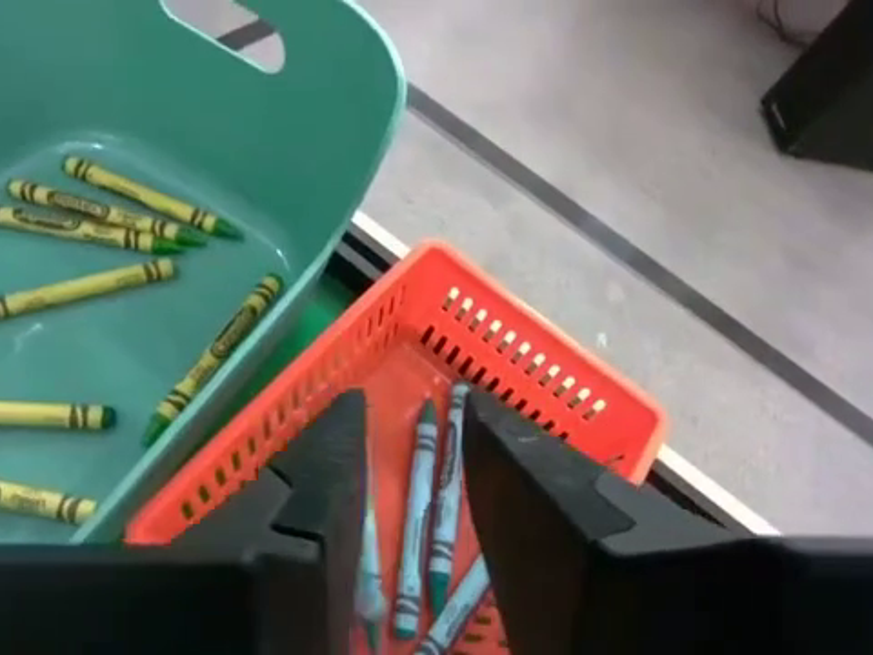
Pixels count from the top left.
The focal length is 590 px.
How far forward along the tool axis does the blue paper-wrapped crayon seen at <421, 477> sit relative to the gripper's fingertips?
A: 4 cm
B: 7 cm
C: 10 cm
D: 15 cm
C
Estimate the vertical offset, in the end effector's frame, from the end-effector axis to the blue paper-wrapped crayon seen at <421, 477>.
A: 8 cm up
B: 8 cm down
B
